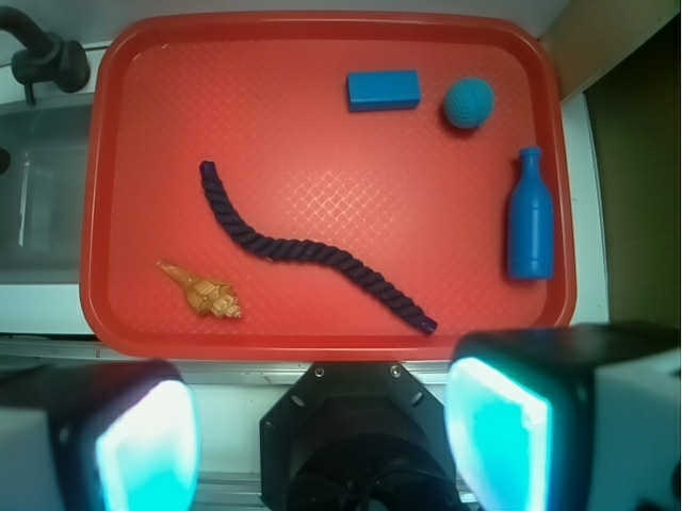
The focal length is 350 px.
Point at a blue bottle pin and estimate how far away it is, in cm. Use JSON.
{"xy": [530, 218], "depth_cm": 27.5}
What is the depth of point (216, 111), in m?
0.30
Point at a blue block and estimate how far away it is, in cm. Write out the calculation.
Pixel: (384, 91)
Edges: (347, 92), (420, 89)
Apparent size = √((420 − 347)² + (92 − 89)²) = 73 px
Physical size ≈ 6.1 cm
Depth = focal length × physical size / apparent size = 350 × 6.1 / 73 = 29.2 cm
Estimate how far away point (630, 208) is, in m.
0.27
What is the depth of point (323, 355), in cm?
28.0
